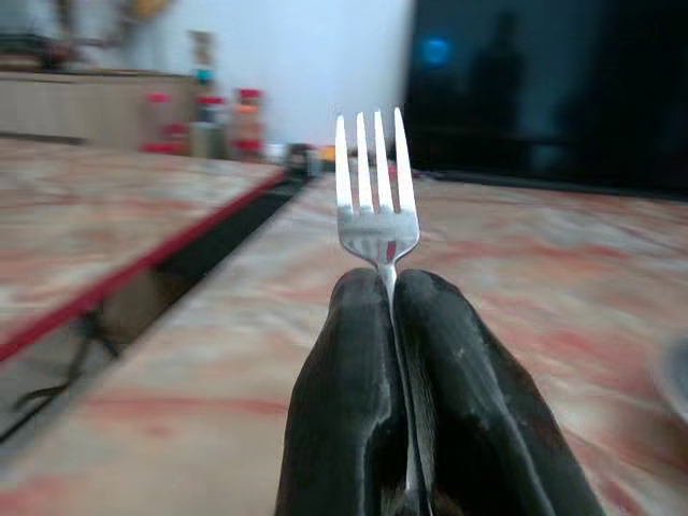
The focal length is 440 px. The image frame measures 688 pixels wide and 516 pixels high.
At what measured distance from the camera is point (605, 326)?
386 mm

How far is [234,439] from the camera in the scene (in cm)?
25.5

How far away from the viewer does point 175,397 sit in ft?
0.936

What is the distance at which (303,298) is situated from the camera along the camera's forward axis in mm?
417

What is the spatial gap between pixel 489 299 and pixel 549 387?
0.134 metres

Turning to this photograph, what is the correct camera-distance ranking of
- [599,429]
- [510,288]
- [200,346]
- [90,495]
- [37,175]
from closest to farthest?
[90,495], [599,429], [200,346], [510,288], [37,175]

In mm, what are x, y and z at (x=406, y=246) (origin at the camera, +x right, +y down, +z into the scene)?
(18, -1, 116)

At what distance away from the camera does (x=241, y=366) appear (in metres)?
0.318

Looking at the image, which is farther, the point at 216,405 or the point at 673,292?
the point at 673,292

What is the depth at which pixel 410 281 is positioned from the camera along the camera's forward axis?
88 millimetres

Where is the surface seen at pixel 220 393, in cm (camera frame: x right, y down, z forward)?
(-8.1, 9.6, 29.0)

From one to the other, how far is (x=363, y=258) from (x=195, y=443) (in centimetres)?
19.7

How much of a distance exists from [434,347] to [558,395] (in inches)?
10.97

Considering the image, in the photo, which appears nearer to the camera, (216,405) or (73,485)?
(73,485)

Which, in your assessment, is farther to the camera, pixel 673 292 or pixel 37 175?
pixel 37 175

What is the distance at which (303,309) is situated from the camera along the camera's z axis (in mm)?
397

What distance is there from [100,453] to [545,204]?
0.827 m

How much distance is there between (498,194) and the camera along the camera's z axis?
0.886m

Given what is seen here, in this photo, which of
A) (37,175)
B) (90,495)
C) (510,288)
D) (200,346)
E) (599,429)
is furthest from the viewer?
(37,175)

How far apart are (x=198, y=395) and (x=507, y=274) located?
1.157 ft

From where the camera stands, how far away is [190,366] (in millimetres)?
316

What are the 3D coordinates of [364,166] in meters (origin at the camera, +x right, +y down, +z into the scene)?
(0.008, -0.027, 0.138)

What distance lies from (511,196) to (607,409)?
653 mm
